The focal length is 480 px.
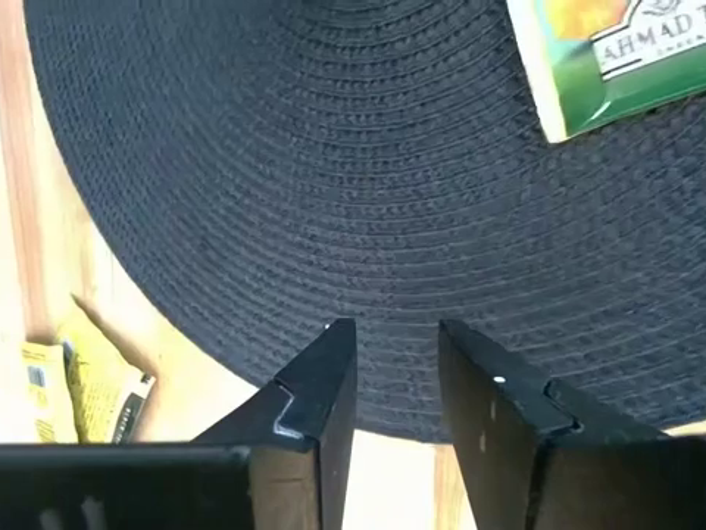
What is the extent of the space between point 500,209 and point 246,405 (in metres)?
0.102

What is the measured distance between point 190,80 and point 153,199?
0.177ft

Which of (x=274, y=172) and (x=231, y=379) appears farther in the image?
(x=231, y=379)

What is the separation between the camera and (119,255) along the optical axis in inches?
8.92

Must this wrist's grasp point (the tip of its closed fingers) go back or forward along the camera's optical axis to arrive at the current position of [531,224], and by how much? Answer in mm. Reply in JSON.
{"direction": "forward", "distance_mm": 28}

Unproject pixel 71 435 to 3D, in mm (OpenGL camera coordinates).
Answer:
(-150, -91, -255)

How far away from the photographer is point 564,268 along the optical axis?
0.135 metres

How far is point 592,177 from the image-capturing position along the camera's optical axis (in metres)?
0.129

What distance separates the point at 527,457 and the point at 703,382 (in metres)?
0.090

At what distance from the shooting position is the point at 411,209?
15.4 cm

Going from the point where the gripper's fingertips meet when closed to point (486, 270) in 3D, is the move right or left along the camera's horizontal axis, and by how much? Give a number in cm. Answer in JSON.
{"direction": "right", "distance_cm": 2.9}

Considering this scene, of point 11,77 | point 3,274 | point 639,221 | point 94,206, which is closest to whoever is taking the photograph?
point 639,221

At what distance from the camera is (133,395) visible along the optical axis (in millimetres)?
227

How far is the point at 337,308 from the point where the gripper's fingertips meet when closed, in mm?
65

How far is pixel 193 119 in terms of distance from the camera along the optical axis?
0.194 metres

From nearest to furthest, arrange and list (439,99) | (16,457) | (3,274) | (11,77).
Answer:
(16,457) < (439,99) < (11,77) < (3,274)

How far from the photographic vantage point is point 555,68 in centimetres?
12.8

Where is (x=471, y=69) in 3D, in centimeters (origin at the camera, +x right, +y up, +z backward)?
(3.5, 5.8, -14.0)

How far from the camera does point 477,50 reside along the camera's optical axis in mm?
139

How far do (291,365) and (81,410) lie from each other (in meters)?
0.226

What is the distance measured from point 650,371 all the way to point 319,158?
12.1 cm

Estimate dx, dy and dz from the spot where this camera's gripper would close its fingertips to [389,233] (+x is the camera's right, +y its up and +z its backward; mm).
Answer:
(0, 28, -50)

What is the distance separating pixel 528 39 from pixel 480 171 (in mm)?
38

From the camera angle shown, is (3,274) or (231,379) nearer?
(231,379)

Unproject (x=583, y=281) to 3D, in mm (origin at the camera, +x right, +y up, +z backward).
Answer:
(65, -5, -133)

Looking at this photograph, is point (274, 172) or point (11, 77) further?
point (11, 77)

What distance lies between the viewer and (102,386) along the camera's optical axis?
24.1 centimetres
